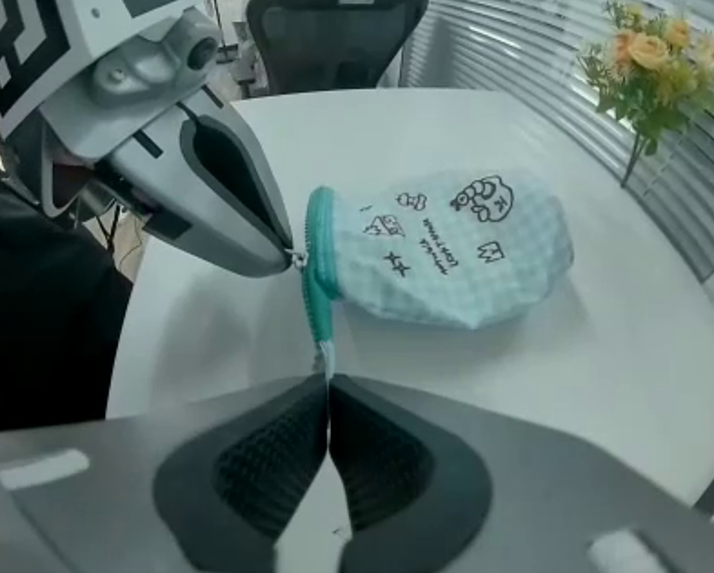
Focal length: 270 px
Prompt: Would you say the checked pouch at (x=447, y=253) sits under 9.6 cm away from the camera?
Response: no

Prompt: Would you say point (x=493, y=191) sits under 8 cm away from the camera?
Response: no

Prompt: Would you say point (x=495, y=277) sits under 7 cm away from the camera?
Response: no

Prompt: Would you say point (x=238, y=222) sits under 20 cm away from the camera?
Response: yes

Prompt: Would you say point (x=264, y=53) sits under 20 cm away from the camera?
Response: no

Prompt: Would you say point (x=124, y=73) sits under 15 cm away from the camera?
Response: yes

